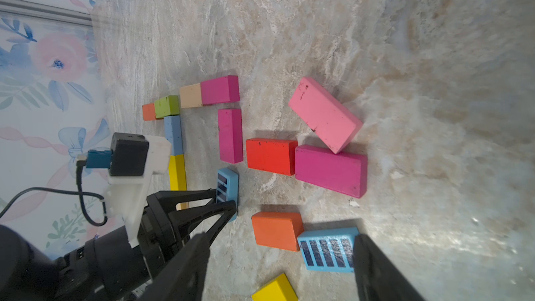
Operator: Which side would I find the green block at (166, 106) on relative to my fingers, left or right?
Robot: Left
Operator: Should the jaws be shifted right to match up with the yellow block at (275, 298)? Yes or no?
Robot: No
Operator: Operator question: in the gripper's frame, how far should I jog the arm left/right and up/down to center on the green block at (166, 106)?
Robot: 0.197 m left and 0.058 m down
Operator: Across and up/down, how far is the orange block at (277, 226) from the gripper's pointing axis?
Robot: 0.009 m left and 0.107 m down
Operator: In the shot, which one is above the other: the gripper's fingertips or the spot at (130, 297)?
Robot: The gripper's fingertips
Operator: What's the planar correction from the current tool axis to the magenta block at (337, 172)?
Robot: 0.041 m right and 0.029 m down
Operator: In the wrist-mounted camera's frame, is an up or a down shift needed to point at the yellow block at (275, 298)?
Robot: Down
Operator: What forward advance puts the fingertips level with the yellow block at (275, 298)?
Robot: About 0.073 m
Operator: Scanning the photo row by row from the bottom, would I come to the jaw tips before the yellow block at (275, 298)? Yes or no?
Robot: No
